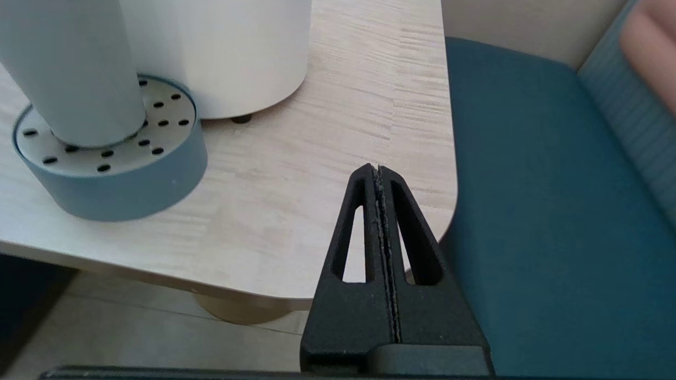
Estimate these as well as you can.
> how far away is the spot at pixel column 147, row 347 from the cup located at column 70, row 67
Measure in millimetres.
about 881 millimetres
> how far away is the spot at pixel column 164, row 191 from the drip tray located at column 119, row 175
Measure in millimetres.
about 34 millimetres
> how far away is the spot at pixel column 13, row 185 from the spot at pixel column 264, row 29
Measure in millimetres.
about 224 millimetres
